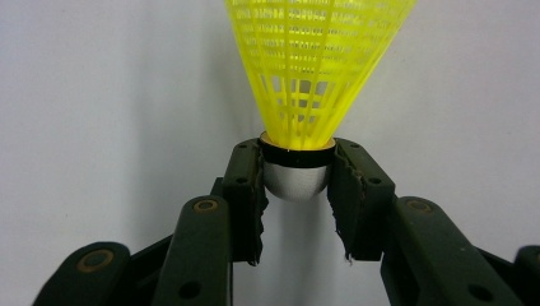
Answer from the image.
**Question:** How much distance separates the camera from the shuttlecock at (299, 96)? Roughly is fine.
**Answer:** 7 cm

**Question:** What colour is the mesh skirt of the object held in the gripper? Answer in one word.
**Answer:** Yellow

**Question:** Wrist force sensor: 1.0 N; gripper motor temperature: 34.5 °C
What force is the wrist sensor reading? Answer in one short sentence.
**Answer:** The wrist force sensor reads 1.0 N.

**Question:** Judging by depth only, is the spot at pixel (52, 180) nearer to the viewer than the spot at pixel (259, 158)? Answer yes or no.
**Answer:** No

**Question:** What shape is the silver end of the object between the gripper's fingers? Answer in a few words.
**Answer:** Rounded, like a dome

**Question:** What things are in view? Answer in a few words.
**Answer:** A shuttlecock, gripper fingers and a plain pale surface

